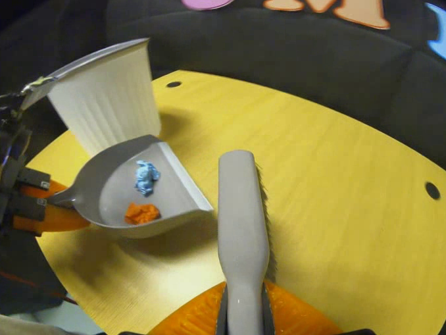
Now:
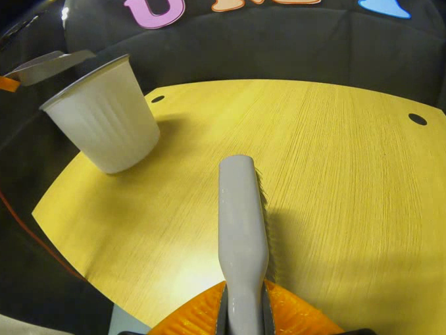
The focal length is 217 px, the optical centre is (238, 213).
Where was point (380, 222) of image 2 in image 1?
[350, 274]
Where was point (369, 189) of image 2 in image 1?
[352, 243]
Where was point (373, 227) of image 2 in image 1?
[343, 276]
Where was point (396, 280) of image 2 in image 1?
[346, 322]
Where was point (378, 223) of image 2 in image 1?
[348, 274]
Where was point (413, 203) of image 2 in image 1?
[384, 262]
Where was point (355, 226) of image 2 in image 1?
[329, 272]
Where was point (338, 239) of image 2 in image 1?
[312, 280]
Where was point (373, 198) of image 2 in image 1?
[353, 252]
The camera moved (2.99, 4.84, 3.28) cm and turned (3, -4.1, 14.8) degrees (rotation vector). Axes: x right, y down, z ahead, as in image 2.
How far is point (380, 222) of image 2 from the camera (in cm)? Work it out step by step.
In image 1: (350, 274)
Lens distortion: too large to triangulate
Depth by eye ≈ 19.7 cm
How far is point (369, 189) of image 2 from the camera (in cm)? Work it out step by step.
In image 1: (352, 243)
Lens distortion: too large to triangulate
Depth by eye ≈ 22.1 cm
